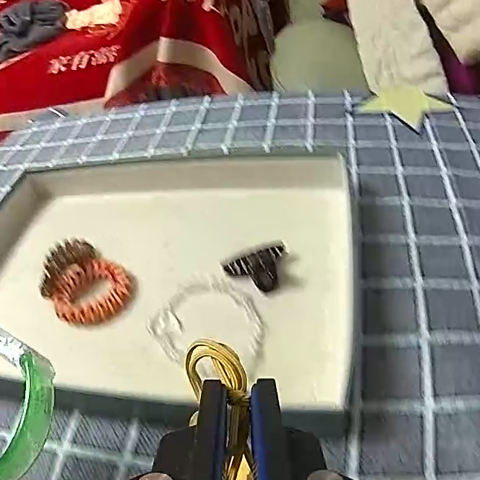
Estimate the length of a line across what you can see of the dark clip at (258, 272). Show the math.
True size ≈ 2.9 cm
Endpoints: (251, 249), (266, 293)
Size in pixels = sqrt((266 - 251)^2 + (293 - 249)^2) = 46 px
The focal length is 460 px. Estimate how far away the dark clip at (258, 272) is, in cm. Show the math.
Depth = focal length * true size / size in pixels = 460 * 2.9 / 46 = 29.0 cm
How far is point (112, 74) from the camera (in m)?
0.93
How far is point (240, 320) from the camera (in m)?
0.28
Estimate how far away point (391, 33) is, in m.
0.61
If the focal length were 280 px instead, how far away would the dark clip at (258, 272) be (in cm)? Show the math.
Depth = focal length * true size / size in pixels = 280 * 2.9 / 46 = 17.7 cm
